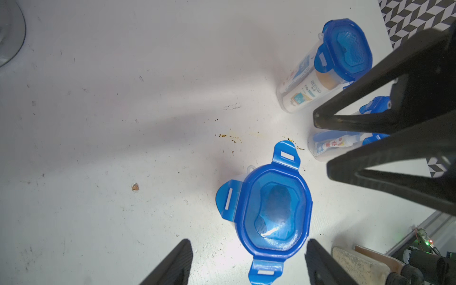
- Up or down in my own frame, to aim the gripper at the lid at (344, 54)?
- up
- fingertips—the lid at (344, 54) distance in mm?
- 258 millimeters
